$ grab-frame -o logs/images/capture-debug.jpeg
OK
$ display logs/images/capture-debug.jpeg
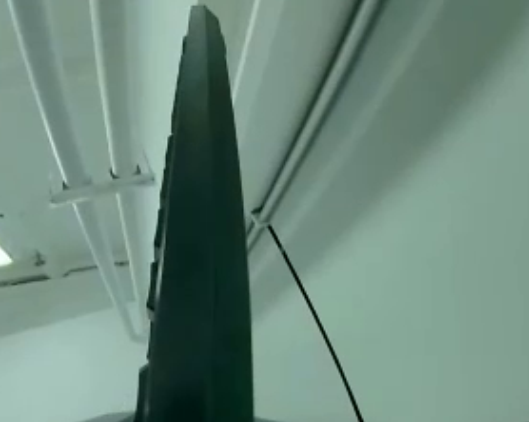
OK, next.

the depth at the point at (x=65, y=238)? 8 feet.
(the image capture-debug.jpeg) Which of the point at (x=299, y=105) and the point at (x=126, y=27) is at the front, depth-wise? The point at (x=126, y=27), it seems.
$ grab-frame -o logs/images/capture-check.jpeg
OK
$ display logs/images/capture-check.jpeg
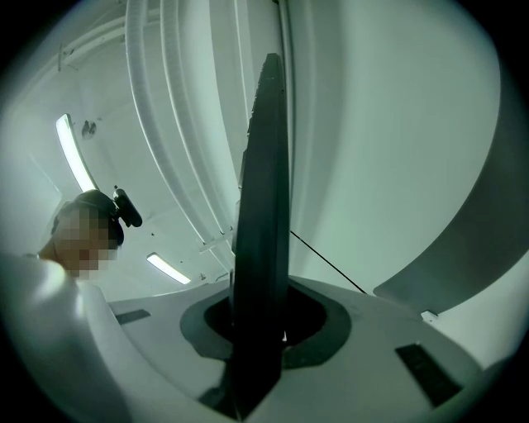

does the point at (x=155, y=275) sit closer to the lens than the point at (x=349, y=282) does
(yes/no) No.
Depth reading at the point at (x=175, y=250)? The point at (x=175, y=250) sits about 7 feet away.
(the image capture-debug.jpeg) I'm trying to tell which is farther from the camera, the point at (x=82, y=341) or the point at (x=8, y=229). The point at (x=82, y=341) lies farther out.
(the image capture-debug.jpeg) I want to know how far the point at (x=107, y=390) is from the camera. Its depth is about 7 feet.
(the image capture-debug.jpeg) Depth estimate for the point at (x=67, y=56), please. Estimated at 5 feet.
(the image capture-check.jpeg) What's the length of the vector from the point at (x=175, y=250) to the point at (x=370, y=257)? 9 feet or so.
